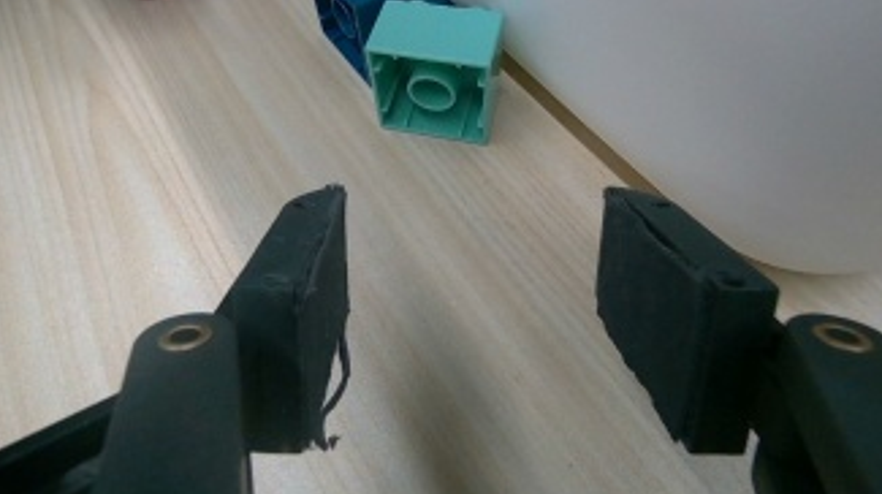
open gripper how much for the mint-green square brick @ (432,47)?
[A] 18 millimetres [B] 33 millimetres [C] 60 millimetres
Answer: B
Camera distance of the mint-green square brick @ (432,47)?
[A] 246 millimetres [B] 143 millimetres
Answer: B
